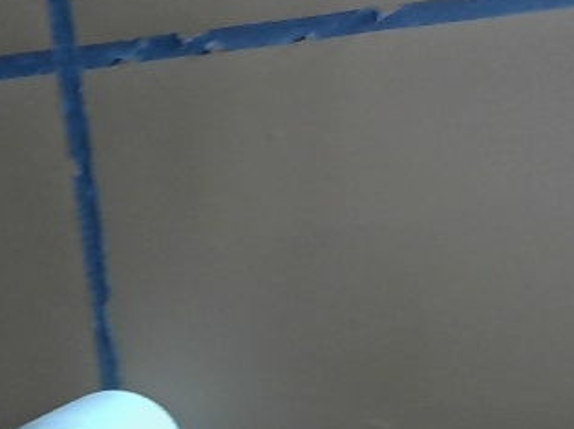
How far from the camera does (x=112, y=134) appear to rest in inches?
13.65

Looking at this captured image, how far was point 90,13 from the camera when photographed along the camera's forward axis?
34.3 centimetres

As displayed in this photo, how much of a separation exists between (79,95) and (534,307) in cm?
20.4

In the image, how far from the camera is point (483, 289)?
342 mm

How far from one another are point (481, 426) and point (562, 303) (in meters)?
0.060

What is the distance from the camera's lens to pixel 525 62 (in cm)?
33.3

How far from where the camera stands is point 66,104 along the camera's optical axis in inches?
13.66

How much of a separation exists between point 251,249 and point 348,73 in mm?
81

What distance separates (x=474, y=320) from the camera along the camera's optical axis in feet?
1.125

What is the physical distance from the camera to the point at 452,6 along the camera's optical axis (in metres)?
0.333

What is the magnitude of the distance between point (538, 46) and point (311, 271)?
0.128 meters

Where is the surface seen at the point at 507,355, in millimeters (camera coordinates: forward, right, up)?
(343, 90, -57)

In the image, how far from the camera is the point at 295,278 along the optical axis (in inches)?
13.65

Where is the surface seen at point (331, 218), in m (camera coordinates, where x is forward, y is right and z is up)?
(0.343, 0.018, -0.001)

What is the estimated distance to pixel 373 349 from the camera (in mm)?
347

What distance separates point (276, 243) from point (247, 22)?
90 millimetres

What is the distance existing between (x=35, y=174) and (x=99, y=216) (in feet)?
0.103

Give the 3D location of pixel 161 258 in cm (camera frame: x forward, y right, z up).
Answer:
(35.0, -5.1, -1.8)
